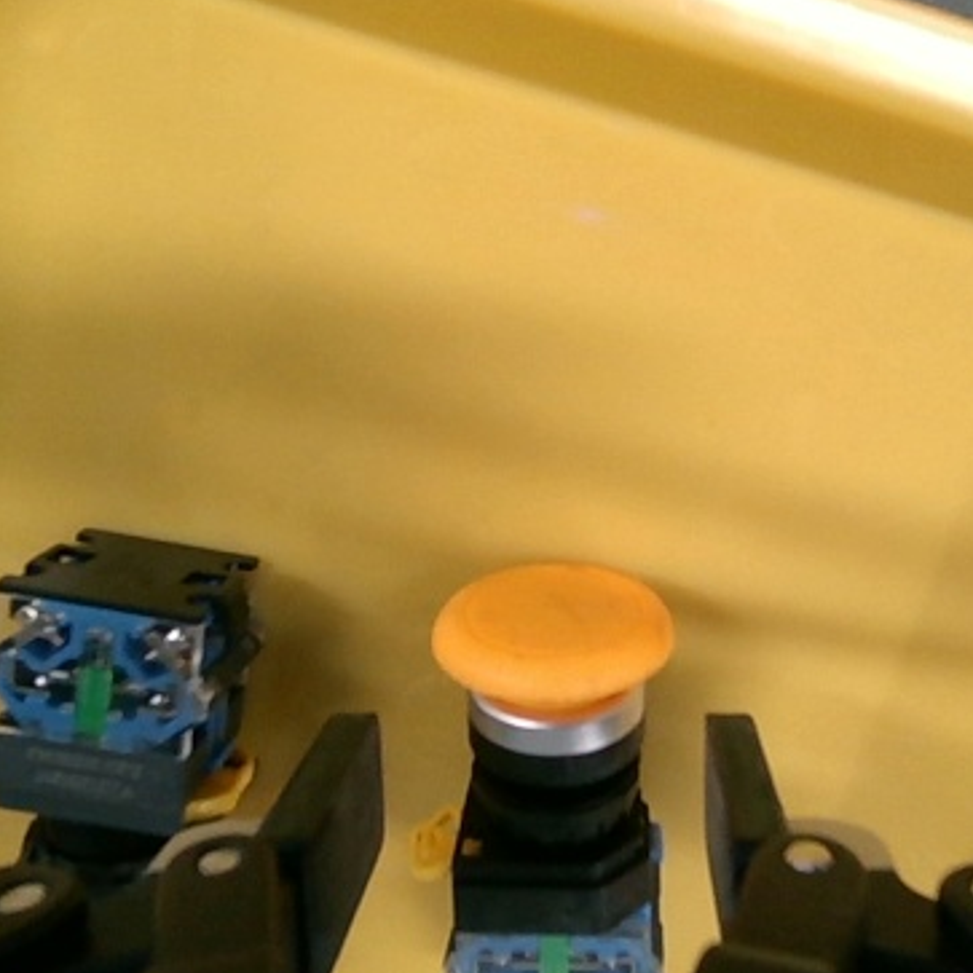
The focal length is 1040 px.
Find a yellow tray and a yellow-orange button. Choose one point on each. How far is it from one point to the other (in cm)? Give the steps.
Yellow tray: pixel (223, 170), depth ≈ 17.2 cm
Yellow-orange button: pixel (540, 639), depth ≈ 16.0 cm
Gap across the image ≈ 9.2 cm
Depth gap = 17.2 - 16.0 = 1.2 cm
Total distance = sqrt(gap across the image^2 + depth gap^2) = sqrt(9.2^2 + 1.2^2) = 9.3 cm
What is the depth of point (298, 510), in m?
0.186
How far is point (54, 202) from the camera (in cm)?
17.4
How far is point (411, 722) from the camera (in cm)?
19.5
